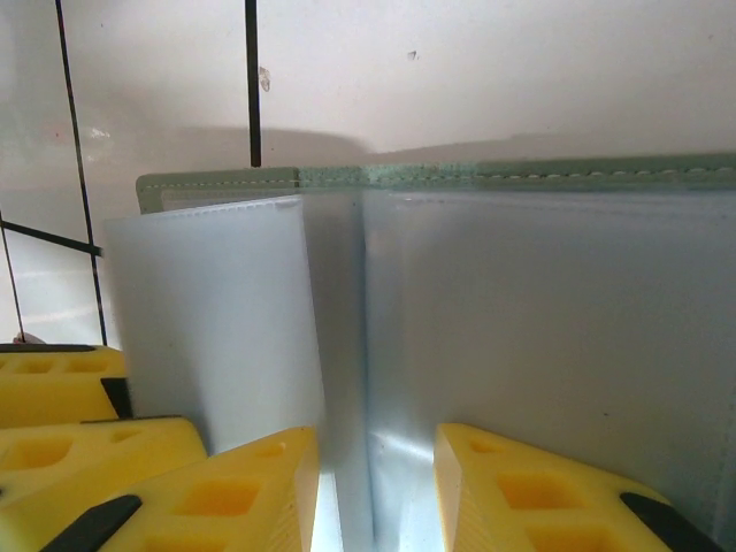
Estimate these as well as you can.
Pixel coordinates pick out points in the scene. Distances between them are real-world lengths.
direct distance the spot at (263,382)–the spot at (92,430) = 3.5 cm
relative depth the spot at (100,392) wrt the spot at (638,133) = 4.7 cm
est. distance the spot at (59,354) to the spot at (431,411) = 10.3 cm
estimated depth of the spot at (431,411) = 8.8 cm
